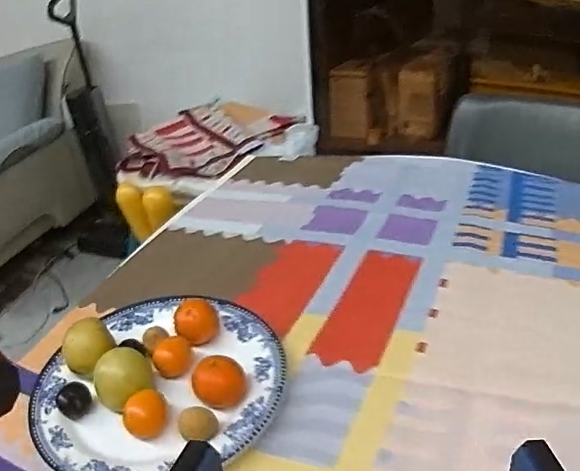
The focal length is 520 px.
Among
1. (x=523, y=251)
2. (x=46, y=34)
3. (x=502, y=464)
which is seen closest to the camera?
(x=502, y=464)

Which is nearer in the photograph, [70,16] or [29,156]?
[70,16]

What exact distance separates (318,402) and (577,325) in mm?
248

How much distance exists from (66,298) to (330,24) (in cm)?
137.4

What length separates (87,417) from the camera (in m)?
0.374

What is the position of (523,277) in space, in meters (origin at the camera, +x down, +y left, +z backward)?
(0.039, -0.234, -0.484)

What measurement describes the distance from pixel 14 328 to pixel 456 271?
177.4 cm

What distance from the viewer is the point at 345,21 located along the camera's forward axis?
140.0cm

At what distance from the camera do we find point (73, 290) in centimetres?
193.8

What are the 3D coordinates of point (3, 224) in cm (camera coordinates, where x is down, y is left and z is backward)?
(-8.1, 113.7, -183.5)

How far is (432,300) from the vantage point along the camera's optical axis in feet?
1.529

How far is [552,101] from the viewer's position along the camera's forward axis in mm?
727

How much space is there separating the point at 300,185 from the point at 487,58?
81.9 cm

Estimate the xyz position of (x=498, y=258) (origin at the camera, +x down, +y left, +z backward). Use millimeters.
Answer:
(21, -221, -520)

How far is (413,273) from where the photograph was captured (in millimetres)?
508

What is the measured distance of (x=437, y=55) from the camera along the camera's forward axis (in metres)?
1.323

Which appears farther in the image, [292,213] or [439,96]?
[439,96]

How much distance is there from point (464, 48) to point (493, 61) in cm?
9.2

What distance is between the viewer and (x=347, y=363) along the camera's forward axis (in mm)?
404

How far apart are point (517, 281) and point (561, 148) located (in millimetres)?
347

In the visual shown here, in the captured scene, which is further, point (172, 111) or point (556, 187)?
point (172, 111)

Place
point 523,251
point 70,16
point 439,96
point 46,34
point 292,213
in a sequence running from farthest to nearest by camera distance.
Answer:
point 46,34 → point 70,16 → point 439,96 → point 292,213 → point 523,251

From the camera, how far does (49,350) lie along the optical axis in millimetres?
456
